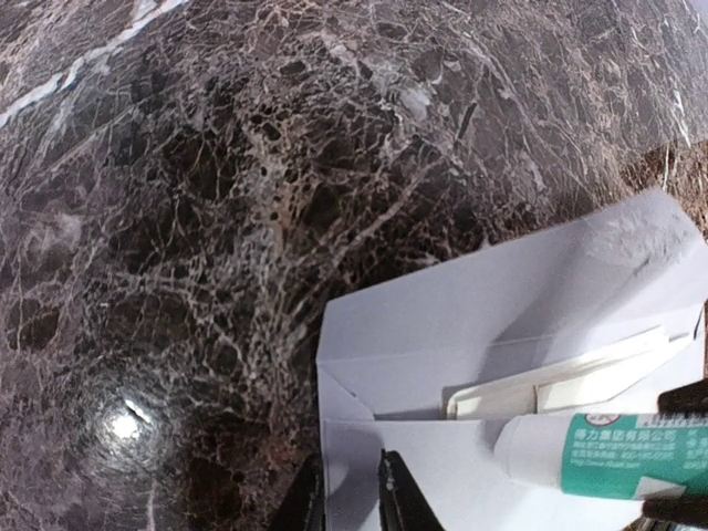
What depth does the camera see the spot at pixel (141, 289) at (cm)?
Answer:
8.8 centimetres
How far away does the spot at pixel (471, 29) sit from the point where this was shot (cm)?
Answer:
12.2 centimetres
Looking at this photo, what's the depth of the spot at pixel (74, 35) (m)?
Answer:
0.085 metres
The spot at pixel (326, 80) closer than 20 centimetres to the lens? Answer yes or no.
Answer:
Yes
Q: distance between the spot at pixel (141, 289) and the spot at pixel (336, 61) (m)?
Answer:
0.087 metres
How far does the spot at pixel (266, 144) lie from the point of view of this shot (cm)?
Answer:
9.9 centimetres
